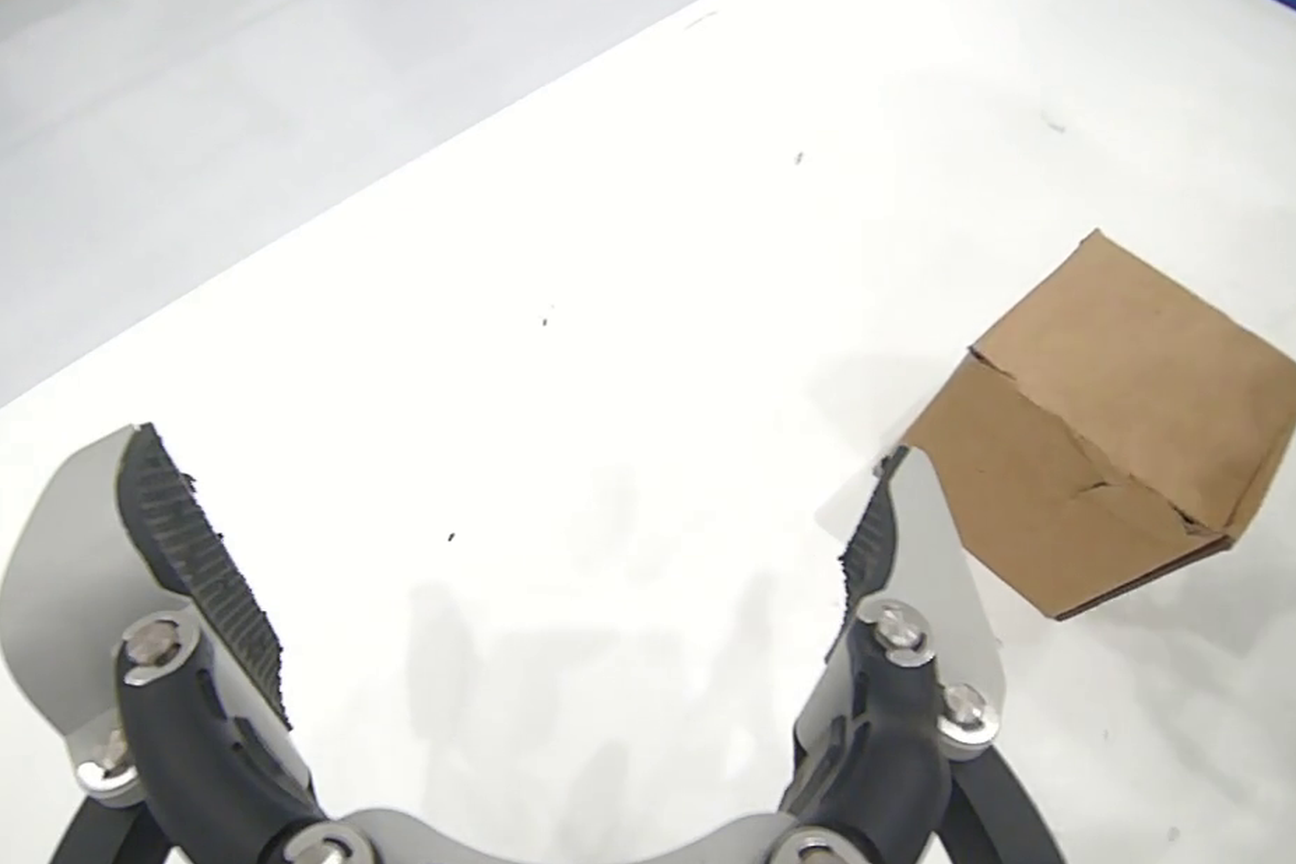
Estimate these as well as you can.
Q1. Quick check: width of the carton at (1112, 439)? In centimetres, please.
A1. 8.4 centimetres

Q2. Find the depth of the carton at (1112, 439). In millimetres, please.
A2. 185 millimetres

